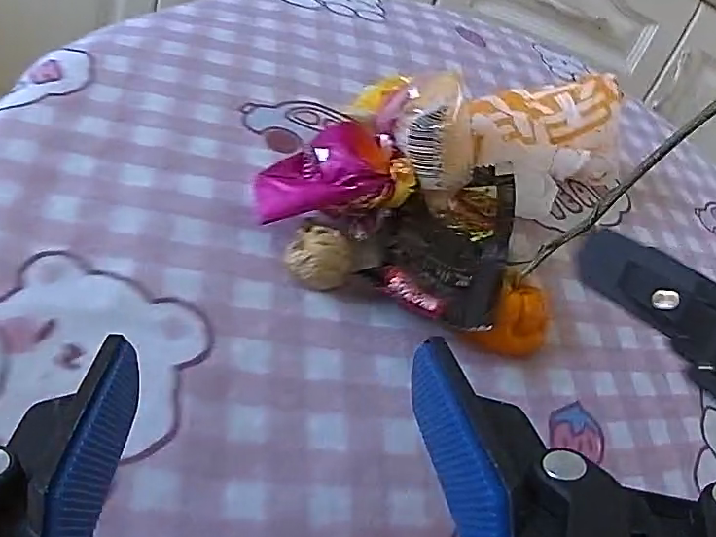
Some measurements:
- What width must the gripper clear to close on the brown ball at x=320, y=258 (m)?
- 0.023m
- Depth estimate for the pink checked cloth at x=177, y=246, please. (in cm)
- 21.3cm
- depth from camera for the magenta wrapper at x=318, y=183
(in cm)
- 21.9cm
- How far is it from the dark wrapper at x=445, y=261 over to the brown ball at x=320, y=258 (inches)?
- 2.0in
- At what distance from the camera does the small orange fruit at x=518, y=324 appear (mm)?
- 208mm
